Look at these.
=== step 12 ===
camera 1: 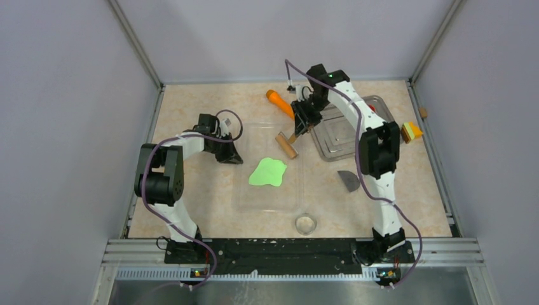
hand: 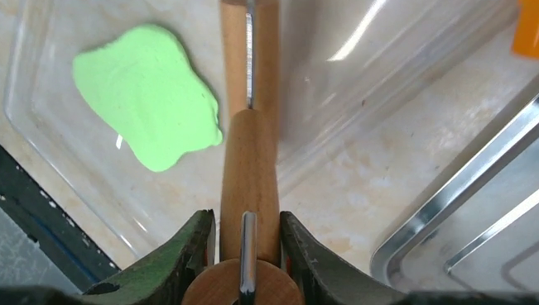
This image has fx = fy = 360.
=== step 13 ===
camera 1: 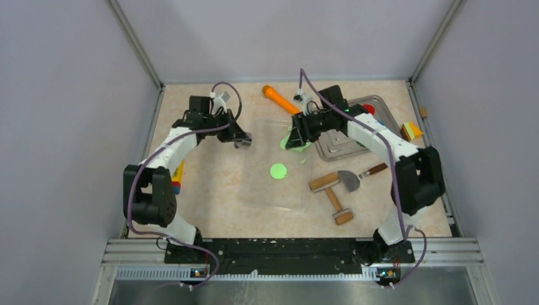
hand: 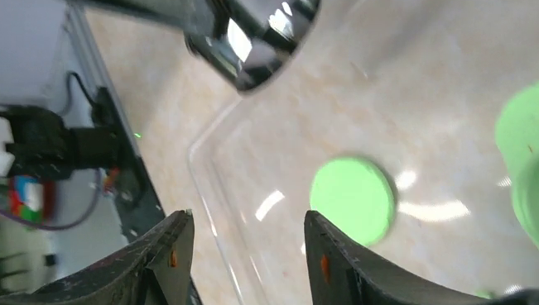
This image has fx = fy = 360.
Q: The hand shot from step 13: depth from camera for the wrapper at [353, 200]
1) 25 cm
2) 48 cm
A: 1
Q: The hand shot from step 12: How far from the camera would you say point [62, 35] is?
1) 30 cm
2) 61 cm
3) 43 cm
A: 1
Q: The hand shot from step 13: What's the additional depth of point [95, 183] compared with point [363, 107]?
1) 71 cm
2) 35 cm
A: 2
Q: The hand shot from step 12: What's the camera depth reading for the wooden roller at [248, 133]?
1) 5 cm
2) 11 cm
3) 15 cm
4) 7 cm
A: 3
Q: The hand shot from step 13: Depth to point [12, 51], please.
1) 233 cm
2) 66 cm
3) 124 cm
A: 2
